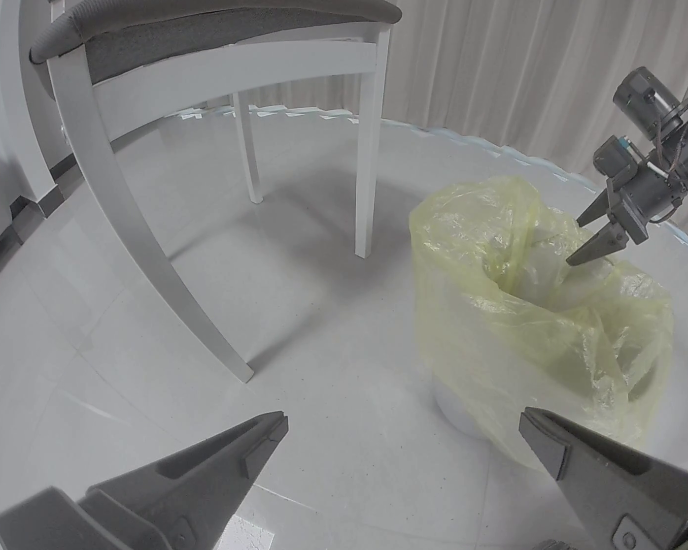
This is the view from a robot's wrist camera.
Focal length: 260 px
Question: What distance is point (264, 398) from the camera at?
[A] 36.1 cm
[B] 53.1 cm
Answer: [A]

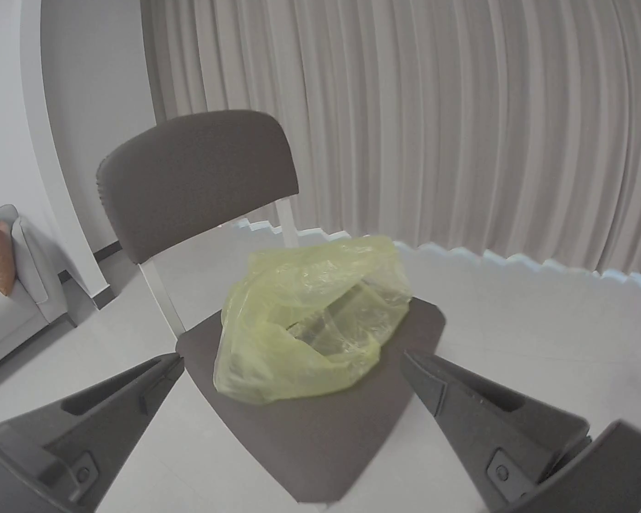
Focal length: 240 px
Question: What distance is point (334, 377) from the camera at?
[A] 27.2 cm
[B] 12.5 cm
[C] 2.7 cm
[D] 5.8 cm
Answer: [A]

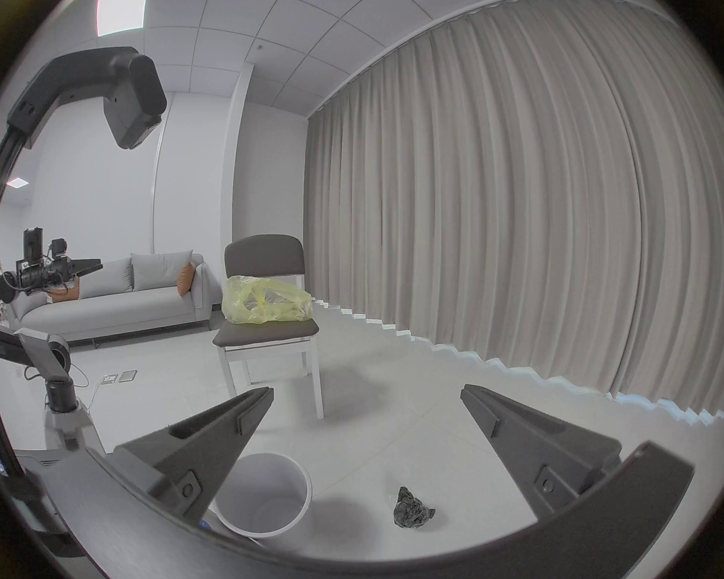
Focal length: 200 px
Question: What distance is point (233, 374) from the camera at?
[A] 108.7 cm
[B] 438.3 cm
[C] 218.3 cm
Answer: [A]

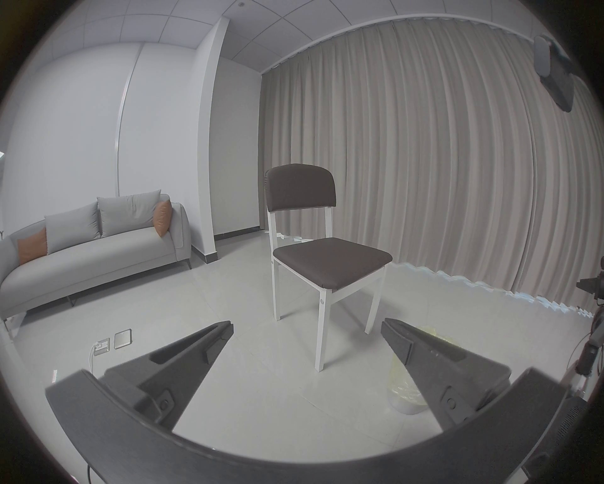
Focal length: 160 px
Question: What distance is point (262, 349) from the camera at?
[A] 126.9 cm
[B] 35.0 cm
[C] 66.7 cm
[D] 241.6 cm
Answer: [C]

